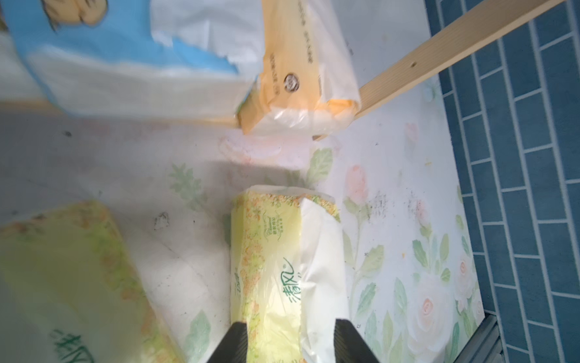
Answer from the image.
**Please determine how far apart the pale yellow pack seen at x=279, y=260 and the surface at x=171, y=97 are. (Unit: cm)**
Approximately 11.3 centimetres.

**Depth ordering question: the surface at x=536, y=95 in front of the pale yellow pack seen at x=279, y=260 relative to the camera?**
No.

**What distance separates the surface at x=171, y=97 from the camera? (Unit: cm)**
12.4 centimetres, roughly.

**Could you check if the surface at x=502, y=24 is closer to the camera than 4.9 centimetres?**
No.

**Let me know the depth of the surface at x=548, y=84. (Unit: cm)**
It's 38.7 centimetres away.

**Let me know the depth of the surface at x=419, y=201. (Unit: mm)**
The camera is 359 millimetres from the surface at x=419, y=201.

